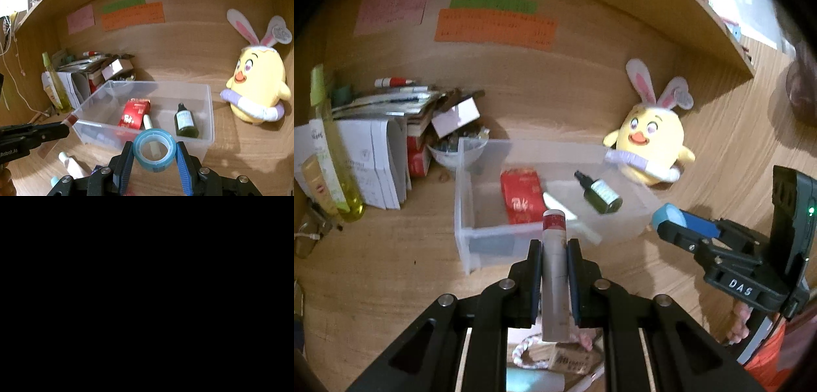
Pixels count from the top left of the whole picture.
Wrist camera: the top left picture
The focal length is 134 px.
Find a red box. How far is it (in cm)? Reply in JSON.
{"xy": [134, 113], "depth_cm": 30.3}
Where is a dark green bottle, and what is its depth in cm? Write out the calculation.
Position in the image: (185, 121)
Endpoints: (174, 122), (194, 120)
Apparent size = √((194 - 174)² + (122 - 120)²) = 20 px
Actual size ≈ 3.7 cm
Depth = focal length · actual size / apparent size = 134 · 3.7 / 20 = 24.8 cm
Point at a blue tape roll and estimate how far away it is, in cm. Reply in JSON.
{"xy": [155, 152], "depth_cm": 21.8}
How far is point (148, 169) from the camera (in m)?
0.106
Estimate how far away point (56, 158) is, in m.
0.237
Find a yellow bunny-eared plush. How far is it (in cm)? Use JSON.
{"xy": [257, 90], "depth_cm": 19.0}
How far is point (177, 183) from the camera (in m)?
0.185
